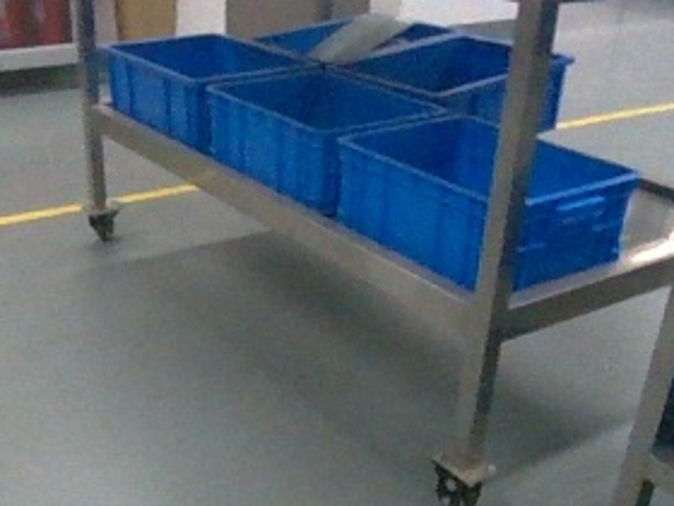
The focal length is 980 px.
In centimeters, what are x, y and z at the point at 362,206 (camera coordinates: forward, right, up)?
(179.1, 4.0, 8.0)

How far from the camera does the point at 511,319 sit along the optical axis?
1.541m

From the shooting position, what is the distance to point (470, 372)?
1.559 meters

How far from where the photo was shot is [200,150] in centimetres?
221.9

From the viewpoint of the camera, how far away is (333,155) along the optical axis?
6.075 ft

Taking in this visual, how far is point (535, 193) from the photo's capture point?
73.05 inches

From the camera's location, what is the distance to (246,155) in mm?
2064

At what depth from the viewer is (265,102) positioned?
226.1cm

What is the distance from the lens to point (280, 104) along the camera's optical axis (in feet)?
7.489

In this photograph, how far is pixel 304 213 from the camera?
1896mm
